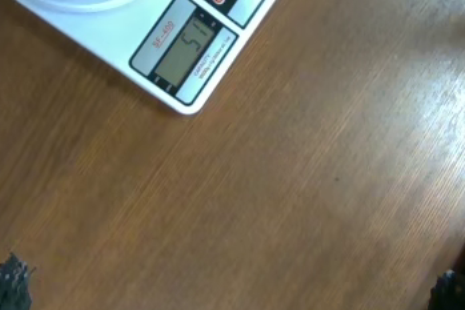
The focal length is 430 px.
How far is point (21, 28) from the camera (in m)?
0.325
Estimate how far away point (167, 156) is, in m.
0.336
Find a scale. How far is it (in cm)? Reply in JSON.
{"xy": [165, 23], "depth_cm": 31.8}
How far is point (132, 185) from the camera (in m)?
0.331
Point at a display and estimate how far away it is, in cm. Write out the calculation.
Position in the image: (196, 36)
Endpoints: (165, 79), (204, 24)
Apparent span = sqrt((204 - 165)**2 + (79 - 24)**2) = 67 px
True span ~ 5.0 cm
Depth = focal length * true span / apparent span = 430 * 5.0 / 67 = 32.1 cm
